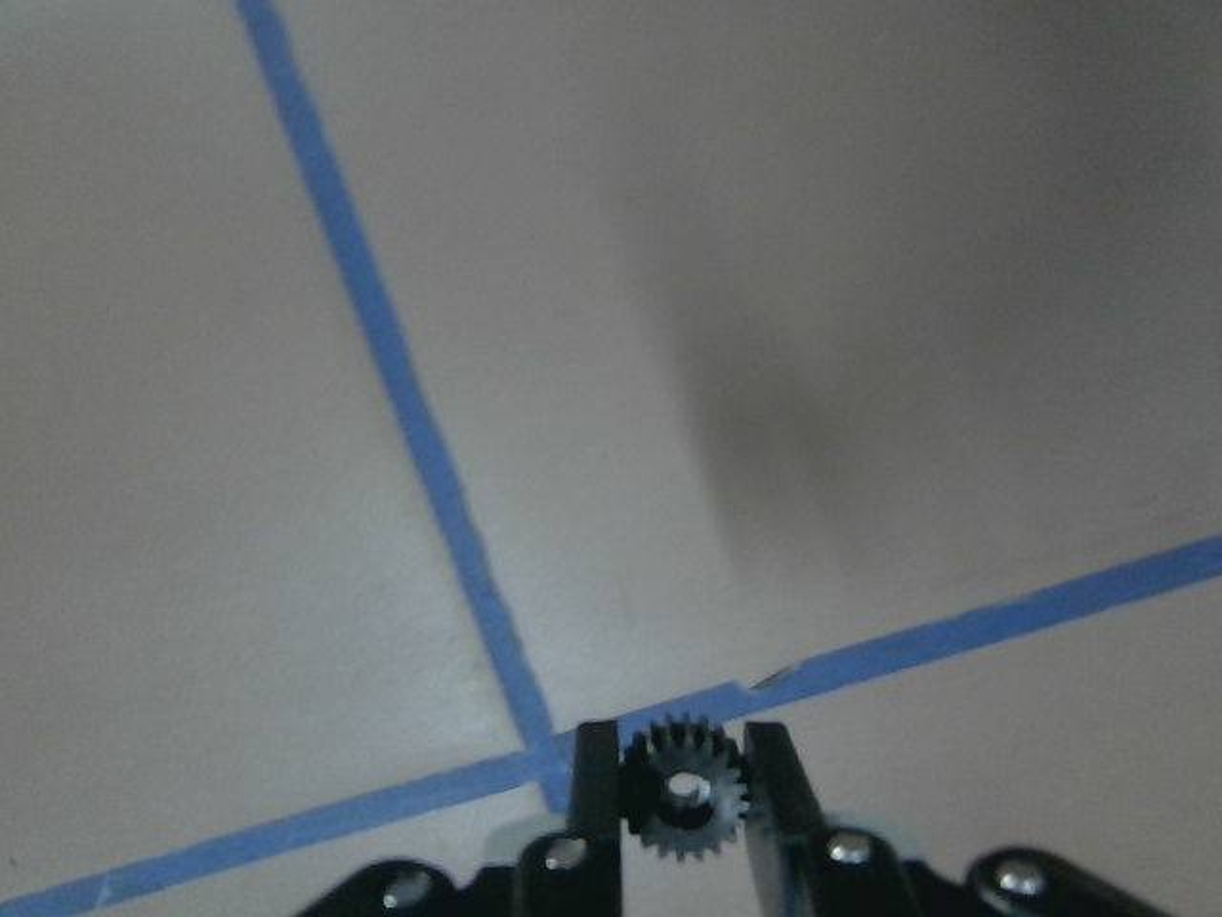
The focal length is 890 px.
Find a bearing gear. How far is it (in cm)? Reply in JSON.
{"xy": [680, 772], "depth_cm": 14.0}
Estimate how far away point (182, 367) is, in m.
0.234
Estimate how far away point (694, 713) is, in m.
0.231
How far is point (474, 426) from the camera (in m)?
0.228
